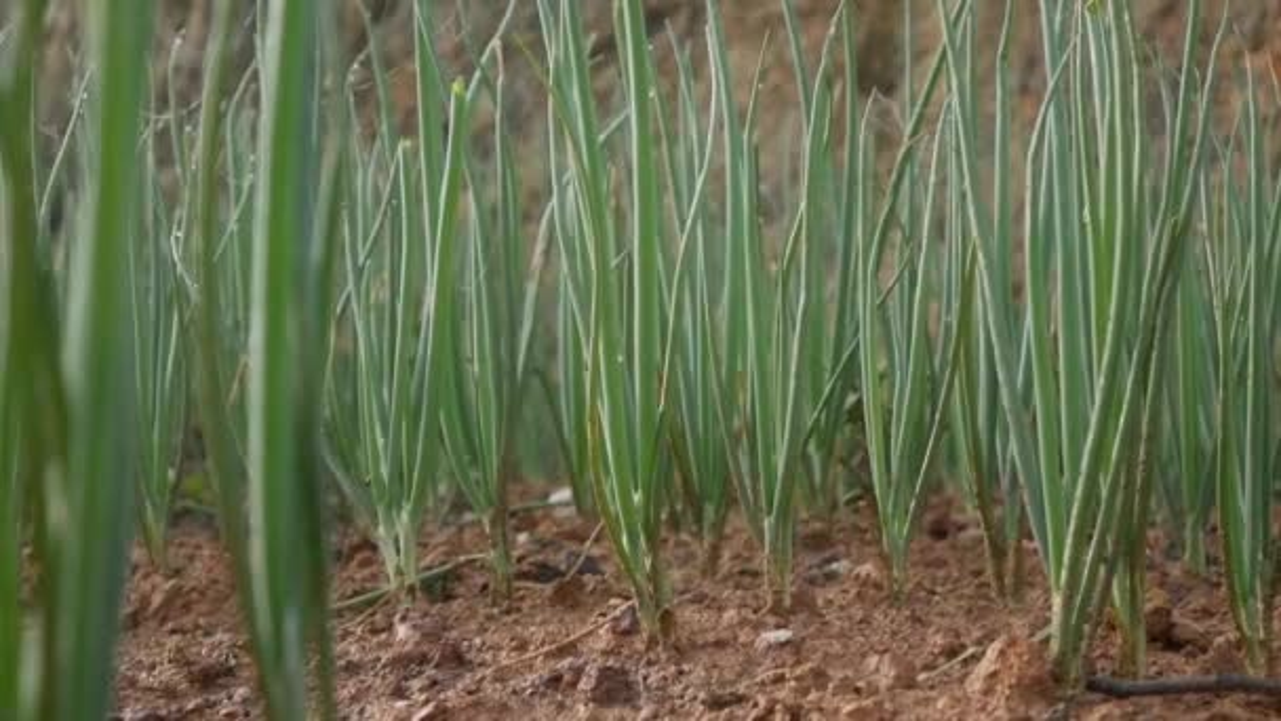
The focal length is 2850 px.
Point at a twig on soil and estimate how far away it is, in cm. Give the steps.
Location: (561, 644)
Endpoints: (483, 675), (635, 606)
Size in the image = √((635 - 483)² + (675 - 606)²) = 167 px
True size ≈ 8.9 cm
Depth = focal length × true size / size in the image = 2850 × 8.9 / 167 = 151.9 cm
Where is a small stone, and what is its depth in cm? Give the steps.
Location: (1010, 675)
Endpoints: (966, 681), (1048, 669)
Size in the image = √((1048 - 966)² + (681 - 669)²) = 83 px
True size ≈ 3.8 cm
Depth = focal length × true size / size in the image = 2850 × 3.8 / 83 = 130.5 cm
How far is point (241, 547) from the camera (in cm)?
96.1
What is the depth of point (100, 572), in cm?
93.2
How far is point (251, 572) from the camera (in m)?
0.976
